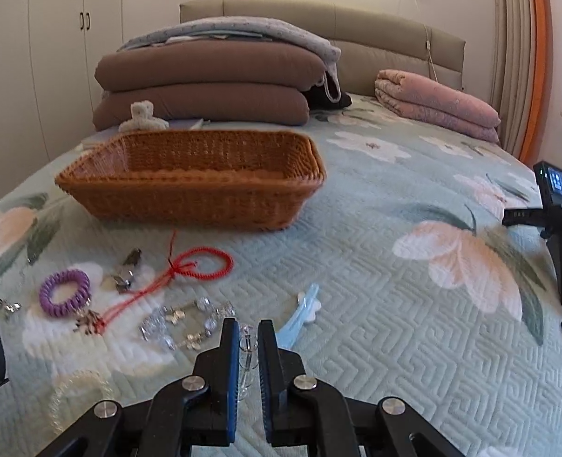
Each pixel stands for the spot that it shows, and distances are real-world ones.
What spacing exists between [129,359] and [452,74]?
2205 millimetres

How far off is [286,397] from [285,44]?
2.700 feet

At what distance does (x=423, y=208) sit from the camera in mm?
373

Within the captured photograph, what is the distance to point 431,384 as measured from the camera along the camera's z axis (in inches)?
6.20

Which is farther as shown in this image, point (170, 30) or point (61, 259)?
point (170, 30)

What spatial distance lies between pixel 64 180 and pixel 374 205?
0.373m

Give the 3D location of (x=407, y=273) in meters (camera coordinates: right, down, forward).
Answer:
(0.122, 0.040, 0.254)

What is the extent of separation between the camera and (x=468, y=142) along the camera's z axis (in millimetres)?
996

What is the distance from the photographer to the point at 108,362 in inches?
5.98

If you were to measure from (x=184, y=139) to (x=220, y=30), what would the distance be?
518 mm

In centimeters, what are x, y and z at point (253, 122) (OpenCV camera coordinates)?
(-6.5, -27.7, 71.2)

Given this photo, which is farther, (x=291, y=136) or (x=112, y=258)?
(x=291, y=136)

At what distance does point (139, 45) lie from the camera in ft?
2.177

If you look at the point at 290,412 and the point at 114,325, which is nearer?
the point at 290,412

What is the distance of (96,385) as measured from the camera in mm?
135

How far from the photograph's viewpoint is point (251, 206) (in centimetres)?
25.9

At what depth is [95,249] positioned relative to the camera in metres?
0.247
